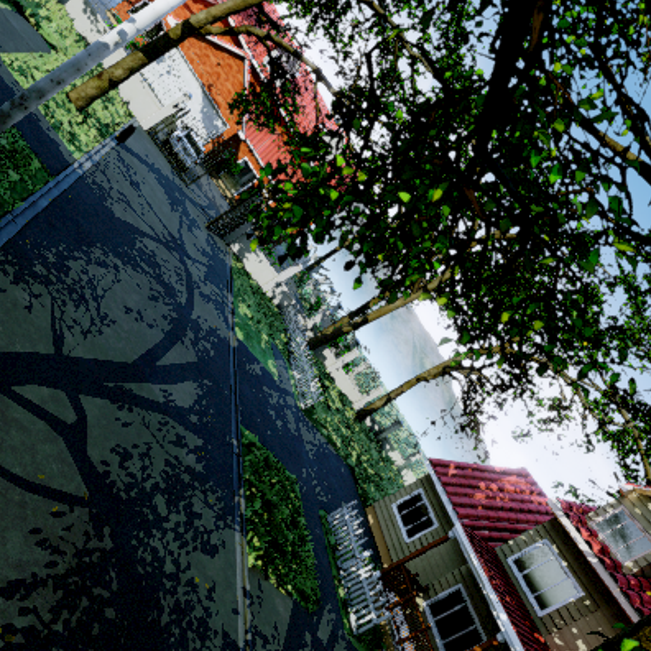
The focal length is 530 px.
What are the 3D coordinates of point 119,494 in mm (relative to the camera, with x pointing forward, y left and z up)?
(7886, 3113, -2567)

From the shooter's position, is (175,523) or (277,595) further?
(277,595)

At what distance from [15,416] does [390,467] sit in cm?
2874

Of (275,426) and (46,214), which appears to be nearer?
(46,214)

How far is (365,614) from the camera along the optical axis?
46.6 feet

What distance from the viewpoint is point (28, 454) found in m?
6.73

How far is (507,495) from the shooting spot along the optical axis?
795 inches

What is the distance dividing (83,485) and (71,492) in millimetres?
275

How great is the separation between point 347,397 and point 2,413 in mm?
27224

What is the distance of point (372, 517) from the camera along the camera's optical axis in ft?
68.7

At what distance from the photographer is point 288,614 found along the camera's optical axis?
10396 millimetres

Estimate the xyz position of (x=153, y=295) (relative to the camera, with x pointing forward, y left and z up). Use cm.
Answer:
(1391, 446, 74)

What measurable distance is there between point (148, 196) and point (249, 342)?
6212mm

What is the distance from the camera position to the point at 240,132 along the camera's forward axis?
106 ft

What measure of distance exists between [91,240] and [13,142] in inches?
94.1

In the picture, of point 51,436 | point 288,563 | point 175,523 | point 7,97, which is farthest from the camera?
point 7,97

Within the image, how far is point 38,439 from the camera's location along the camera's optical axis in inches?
278

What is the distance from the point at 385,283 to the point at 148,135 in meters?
22.4

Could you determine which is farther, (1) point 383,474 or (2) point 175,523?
(1) point 383,474

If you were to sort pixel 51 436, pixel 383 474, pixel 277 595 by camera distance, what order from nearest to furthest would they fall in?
1. pixel 51 436
2. pixel 277 595
3. pixel 383 474

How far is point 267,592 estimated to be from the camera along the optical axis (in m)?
10.2

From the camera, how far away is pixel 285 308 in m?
29.6

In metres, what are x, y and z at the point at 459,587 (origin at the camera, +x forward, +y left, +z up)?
(15.88, -4.20, -8.25)
